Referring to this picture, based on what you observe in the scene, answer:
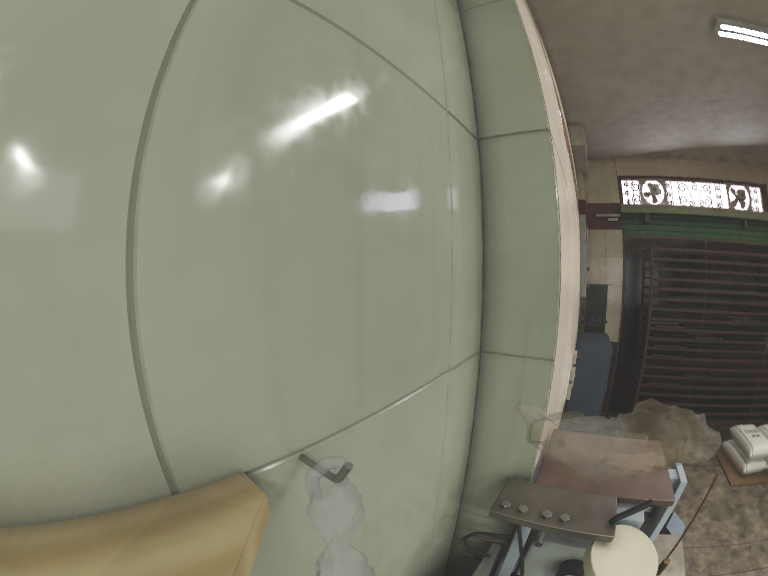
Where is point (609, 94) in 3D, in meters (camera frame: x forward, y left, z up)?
(1.607, -1.897, 1.628)

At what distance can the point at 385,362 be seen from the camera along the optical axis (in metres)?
0.274

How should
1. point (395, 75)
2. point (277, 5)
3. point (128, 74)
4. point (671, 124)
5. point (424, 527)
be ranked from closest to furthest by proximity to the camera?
point (128, 74)
point (277, 5)
point (395, 75)
point (424, 527)
point (671, 124)

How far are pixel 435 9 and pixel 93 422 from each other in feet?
2.164

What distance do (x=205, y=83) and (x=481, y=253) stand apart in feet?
1.427

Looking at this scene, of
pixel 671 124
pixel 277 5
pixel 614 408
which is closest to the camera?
pixel 277 5

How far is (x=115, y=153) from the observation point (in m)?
0.094

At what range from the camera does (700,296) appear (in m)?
2.192

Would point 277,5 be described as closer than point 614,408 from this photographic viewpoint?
Yes

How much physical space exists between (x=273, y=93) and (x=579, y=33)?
7.100 feet

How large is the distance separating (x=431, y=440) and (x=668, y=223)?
4223 mm

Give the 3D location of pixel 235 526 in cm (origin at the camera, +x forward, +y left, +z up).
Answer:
(10.6, 7.7, -12.4)

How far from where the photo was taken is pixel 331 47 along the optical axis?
0.644 feet

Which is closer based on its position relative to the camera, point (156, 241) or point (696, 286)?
point (156, 241)

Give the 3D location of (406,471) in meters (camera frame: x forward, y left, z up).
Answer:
(0.317, -0.028, -0.225)

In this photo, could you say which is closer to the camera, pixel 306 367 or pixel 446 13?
pixel 306 367

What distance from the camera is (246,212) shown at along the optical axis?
6.32 inches

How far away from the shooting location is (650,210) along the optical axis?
8.172 ft

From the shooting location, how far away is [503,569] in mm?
357

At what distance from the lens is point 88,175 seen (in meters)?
0.084

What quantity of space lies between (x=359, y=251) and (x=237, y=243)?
0.346 ft

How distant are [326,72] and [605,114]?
3125mm

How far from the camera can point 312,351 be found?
8.09 inches
